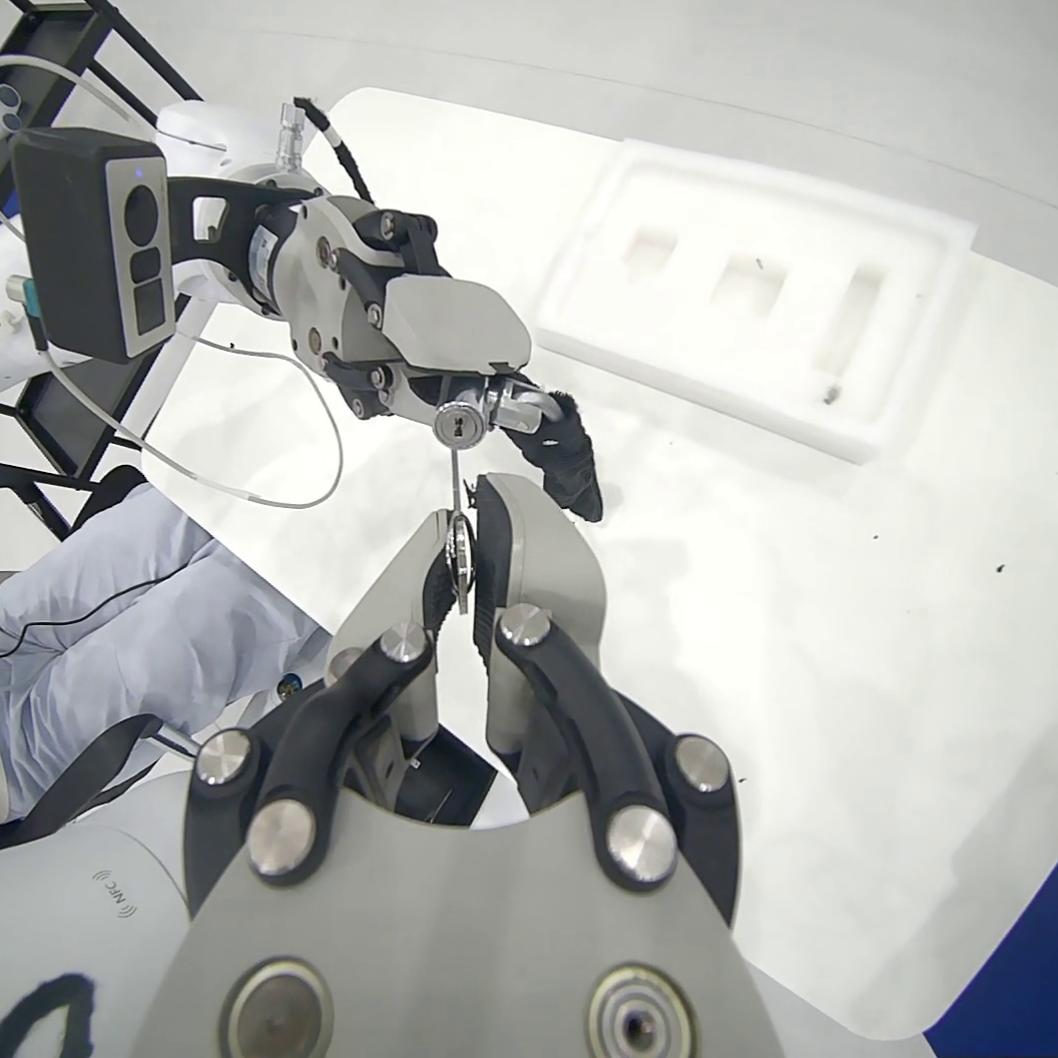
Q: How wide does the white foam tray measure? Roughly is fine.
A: Around 0.22 m
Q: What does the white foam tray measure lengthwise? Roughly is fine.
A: Around 0.32 m
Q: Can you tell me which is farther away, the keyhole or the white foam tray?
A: The white foam tray
